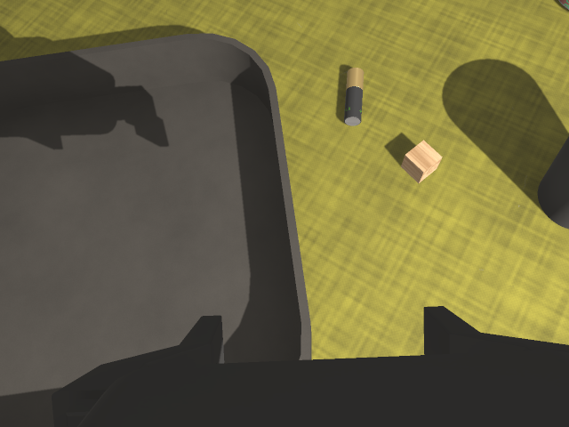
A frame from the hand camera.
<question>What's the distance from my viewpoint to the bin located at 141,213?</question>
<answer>The depth of the bin located at 141,213 is 15.4 in.</answer>
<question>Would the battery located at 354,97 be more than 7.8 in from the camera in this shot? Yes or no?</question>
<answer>yes</answer>
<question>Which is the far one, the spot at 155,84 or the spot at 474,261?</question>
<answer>Ranking the spot at 155,84 and the spot at 474,261 by depth, the farther comes out as the spot at 155,84.</answer>
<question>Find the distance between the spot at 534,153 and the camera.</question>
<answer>The distance between the lens and the spot at 534,153 is 15.4 in.</answer>
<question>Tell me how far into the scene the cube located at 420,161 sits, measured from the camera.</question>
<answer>The distance between the lens and the cube located at 420,161 is 14.7 in.</answer>
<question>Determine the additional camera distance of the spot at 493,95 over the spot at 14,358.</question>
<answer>The spot at 493,95 sits deeper in the scene than the spot at 14,358, by 2.4 in.</answer>
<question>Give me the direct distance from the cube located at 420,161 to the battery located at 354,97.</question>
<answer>The cube located at 420,161 and the battery located at 354,97 are 3.2 in apart.</answer>
